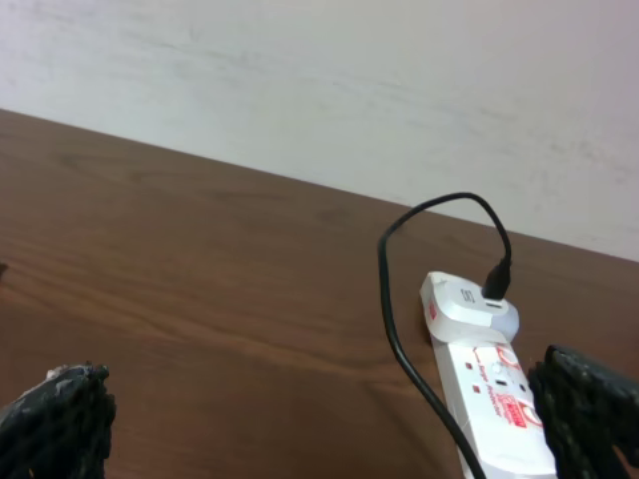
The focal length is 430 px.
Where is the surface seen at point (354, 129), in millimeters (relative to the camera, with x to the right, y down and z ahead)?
(47, -147, 578)

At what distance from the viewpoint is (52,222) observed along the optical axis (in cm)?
40.3

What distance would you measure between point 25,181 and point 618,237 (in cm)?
76.7

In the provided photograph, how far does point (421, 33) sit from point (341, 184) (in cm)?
21.5

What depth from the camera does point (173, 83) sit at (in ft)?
1.85

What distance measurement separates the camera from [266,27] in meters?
0.53

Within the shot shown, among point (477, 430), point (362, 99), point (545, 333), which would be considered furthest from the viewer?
point (362, 99)

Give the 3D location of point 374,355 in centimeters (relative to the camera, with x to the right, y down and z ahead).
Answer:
(4.5, 9.5, 35.3)

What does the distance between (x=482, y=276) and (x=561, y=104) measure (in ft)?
0.81

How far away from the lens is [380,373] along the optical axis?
1.106 feet

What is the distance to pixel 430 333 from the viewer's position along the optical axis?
0.39 m

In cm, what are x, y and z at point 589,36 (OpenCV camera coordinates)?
(31.7, -23.9, 51.1)

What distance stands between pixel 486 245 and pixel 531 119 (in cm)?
17.1

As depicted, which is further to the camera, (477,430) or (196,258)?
(196,258)

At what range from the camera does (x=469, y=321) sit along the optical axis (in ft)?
1.09

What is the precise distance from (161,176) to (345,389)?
0.36m

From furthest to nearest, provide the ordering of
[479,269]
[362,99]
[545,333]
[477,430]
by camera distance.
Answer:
1. [362,99]
2. [479,269]
3. [545,333]
4. [477,430]

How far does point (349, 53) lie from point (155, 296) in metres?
0.37

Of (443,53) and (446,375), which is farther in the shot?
(443,53)

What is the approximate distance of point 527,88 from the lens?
540 mm

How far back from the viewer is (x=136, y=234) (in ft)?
1.37

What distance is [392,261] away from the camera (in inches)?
19.19

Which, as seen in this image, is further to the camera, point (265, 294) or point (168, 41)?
point (168, 41)
